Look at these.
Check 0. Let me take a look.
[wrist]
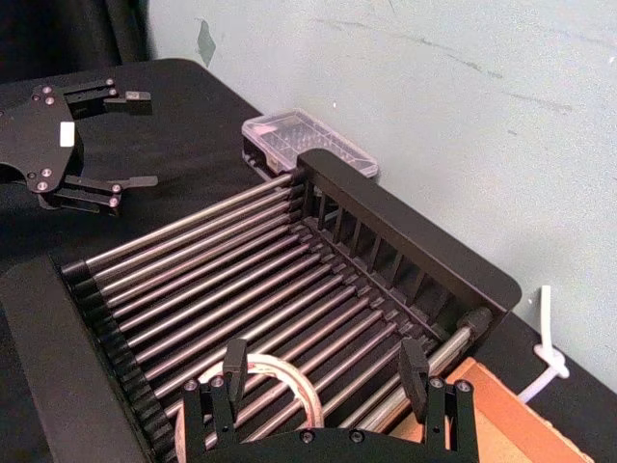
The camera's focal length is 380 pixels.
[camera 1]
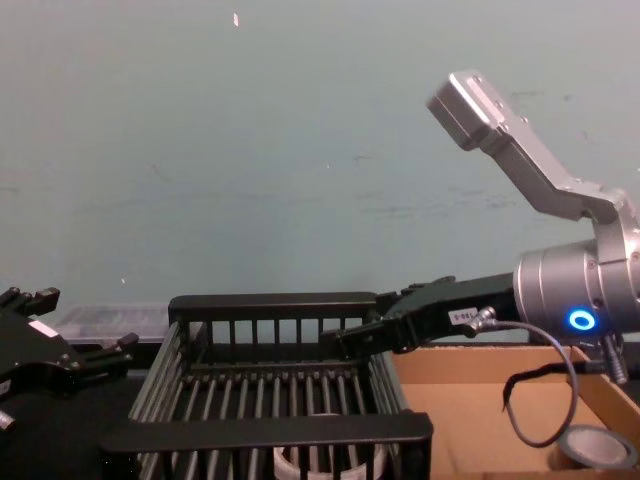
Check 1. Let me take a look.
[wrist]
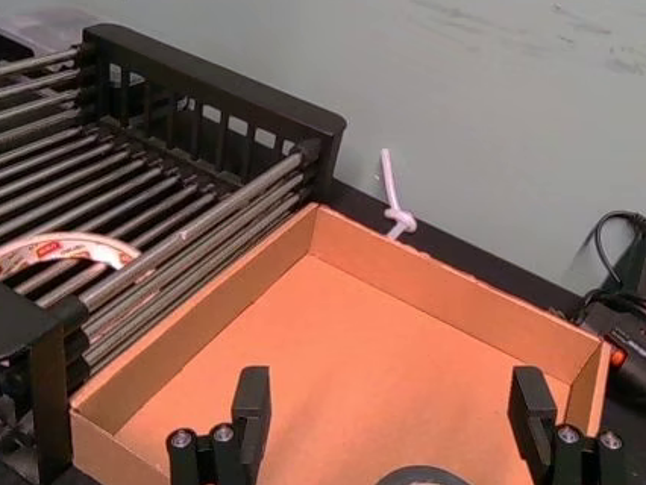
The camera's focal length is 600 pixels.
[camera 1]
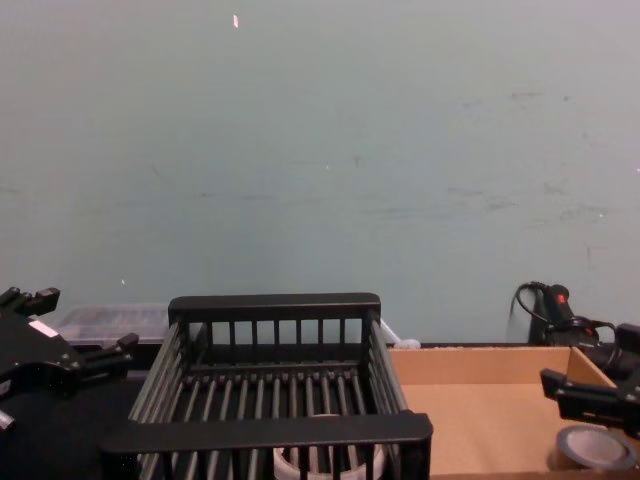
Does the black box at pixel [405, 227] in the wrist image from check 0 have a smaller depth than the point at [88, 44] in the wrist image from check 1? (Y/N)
Y
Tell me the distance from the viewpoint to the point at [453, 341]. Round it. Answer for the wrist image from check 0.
around 23 centimetres
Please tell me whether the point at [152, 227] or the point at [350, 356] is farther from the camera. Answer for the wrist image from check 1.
the point at [152, 227]
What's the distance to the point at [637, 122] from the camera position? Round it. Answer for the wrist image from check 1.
around 38 centimetres
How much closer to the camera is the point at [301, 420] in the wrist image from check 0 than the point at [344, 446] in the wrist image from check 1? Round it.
4 centimetres
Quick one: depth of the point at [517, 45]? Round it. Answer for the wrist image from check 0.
around 27 centimetres
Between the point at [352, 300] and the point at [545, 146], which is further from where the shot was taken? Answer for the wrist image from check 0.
the point at [352, 300]
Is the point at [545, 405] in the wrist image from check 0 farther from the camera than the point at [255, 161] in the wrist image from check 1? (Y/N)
N
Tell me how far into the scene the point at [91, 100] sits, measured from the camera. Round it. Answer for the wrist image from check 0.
around 28 centimetres
